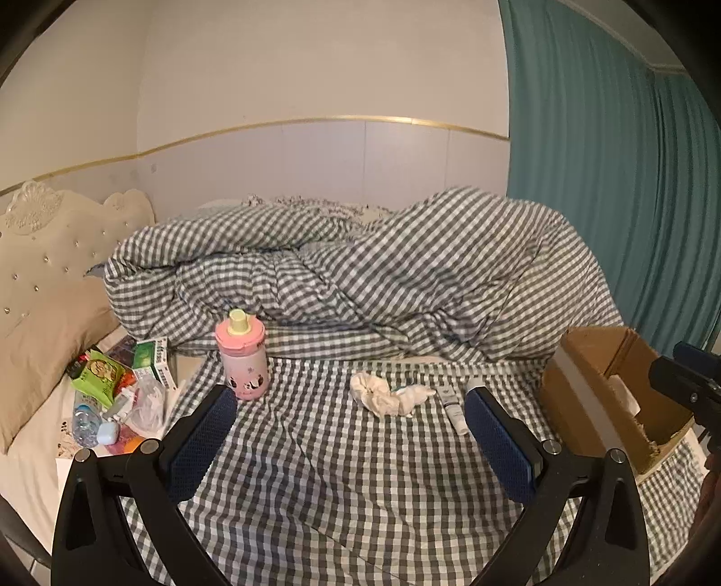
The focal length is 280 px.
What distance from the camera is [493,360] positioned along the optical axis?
0.520m

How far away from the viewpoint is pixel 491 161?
1092 millimetres

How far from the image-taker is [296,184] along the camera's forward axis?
3.968ft

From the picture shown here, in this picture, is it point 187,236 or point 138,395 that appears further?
point 187,236

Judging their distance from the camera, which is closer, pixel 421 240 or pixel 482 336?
pixel 421 240

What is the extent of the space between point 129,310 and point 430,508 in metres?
0.631

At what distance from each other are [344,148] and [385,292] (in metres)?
0.951

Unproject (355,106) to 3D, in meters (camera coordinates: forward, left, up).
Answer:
(1.023, -0.024, 0.923)

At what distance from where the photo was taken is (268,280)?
0.509 meters

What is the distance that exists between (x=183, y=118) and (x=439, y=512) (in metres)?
1.796

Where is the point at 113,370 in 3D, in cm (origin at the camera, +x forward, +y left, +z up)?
(42.4, 50.5, -13.1)

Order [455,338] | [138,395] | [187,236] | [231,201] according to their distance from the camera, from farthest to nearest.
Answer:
[231,201] → [455,338] → [187,236] → [138,395]

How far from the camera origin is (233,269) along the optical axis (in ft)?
1.681

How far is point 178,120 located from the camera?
1030 mm

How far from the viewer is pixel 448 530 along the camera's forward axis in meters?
0.247

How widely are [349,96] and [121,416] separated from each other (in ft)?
4.596

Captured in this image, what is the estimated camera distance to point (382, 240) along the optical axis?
0.459 metres

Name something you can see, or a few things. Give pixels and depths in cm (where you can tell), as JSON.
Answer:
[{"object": "bunched checked duvet", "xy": [361, 271], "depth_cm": 47.2}, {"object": "pink bottle", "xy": [243, 359], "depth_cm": 41.2}, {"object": "teal curtain", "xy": [607, 158]}, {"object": "beige pillow", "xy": [49, 332]}, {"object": "small white tube", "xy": [452, 402], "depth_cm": 43.5}, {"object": "open cardboard box", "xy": [600, 396]}]
